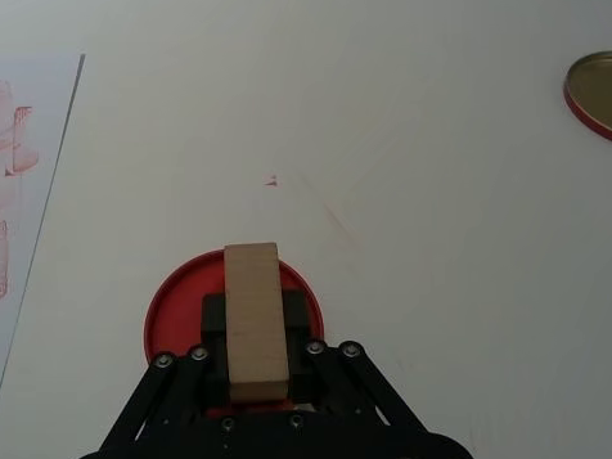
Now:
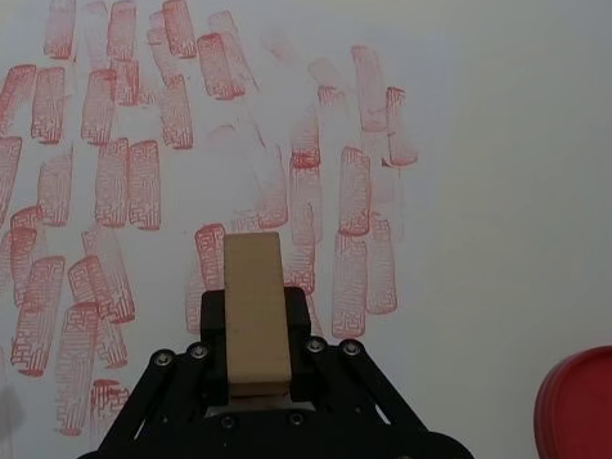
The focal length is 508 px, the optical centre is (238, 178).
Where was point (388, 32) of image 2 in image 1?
[15, 70]
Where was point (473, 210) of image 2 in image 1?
[84, 193]
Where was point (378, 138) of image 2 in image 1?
out of view
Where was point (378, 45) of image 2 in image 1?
[5, 82]
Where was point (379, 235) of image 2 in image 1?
out of view
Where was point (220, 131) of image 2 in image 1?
out of view
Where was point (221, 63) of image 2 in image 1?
out of view
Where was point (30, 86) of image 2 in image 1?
out of view
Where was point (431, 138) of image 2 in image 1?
[47, 144]
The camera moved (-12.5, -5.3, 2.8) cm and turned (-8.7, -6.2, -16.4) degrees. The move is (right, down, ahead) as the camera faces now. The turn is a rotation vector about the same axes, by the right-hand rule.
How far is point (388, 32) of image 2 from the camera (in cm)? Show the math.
In image 1: (15, 70)
Lens distortion: small
Without the rotation = (15, 70) rotated by (8.7, 6.2, 16.4) degrees = (118, -60)
Shift in x = 118 - 388 = -270 px
Pixels from centre = 118 - 238 = -120 px
Depth = (focal length * move right - pixels from centre * move ahead) / shift = (508 * (-12.5) - (-120) * 2.8) / (-270) = (-6350 - (-336)) / (-270) = -6014 / (-270) = 22.3 cm
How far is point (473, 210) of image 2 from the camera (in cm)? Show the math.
In image 1: (84, 193)
Lens distortion: small
Without the rotation = (84, 193) rotated by (8.7, 6.2, 16.4) degrees = (153, 81)
Shift in x = 153 - 473 = -320 px
Pixels from centre = 153 - 238 = -85 px
Depth = (focal length * move right - pixels from centre * move ahead) / shift = (508 * (-12.5) - (-85) * 2.8) / (-320) = (-6350 - (-238)) / (-320) = -6112 / (-320) = 19.1 cm
